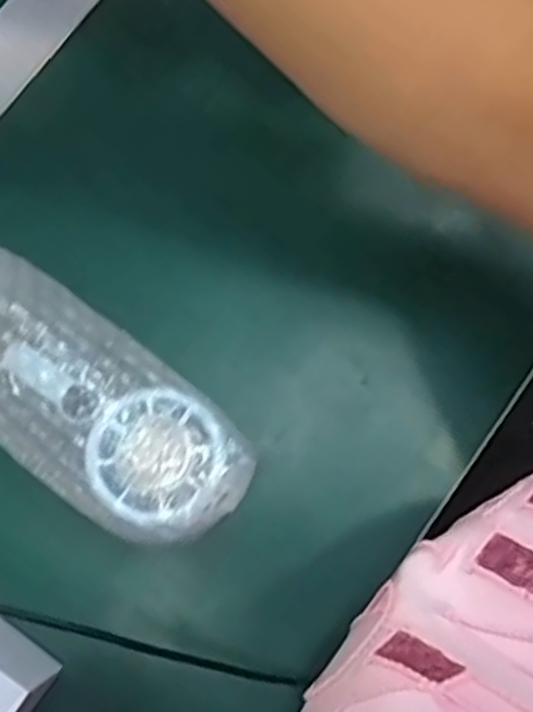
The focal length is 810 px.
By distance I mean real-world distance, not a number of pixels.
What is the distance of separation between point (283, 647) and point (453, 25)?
0.934ft

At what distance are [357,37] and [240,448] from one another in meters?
0.156

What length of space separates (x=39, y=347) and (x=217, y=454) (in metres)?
0.083

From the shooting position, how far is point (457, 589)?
0.857 ft

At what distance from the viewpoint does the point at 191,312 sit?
0.412m

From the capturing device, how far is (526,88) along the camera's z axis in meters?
0.284

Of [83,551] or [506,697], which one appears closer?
[506,697]

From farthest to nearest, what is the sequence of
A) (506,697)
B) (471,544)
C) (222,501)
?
(222,501), (471,544), (506,697)

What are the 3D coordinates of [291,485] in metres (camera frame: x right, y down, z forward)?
(0.012, 0.066, 0.412)

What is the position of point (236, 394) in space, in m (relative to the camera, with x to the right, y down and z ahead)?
(-0.016, 0.020, 0.411)

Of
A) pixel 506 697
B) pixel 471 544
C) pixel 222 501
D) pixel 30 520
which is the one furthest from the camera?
pixel 30 520

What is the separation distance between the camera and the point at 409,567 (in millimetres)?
278

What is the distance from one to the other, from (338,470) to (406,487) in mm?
34

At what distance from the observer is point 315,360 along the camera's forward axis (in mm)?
407

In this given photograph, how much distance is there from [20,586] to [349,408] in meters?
0.181

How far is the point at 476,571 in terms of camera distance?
0.852 ft

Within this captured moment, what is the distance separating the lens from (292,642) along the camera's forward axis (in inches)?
15.71

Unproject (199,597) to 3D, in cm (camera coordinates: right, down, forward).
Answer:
(-3.3, 12.1, 40.1)

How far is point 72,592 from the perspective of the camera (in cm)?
38.5

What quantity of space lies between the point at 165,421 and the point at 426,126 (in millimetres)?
149

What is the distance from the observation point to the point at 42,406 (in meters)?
0.324
